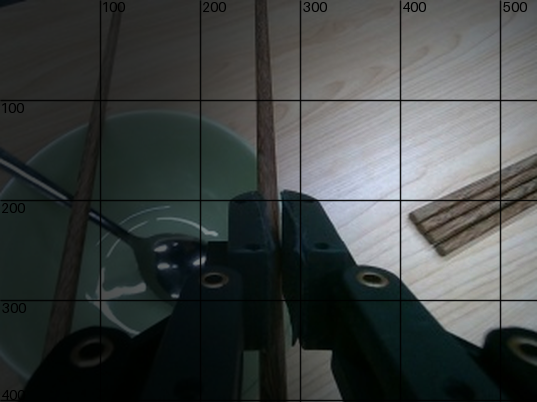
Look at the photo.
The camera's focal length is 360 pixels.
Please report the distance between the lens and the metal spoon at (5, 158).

14.2 cm

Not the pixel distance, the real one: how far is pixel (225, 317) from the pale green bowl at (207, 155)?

12.3 cm

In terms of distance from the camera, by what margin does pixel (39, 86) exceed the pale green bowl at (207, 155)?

9.3 cm

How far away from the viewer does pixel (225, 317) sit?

6.2 cm

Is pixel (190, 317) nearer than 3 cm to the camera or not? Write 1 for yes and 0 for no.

0

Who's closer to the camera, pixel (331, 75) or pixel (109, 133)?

Pixel (109, 133)

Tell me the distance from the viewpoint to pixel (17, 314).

13.2 cm

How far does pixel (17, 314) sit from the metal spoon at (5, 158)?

6.4 cm

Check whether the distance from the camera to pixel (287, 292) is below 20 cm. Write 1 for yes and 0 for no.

1

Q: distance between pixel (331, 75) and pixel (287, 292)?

23.4 cm

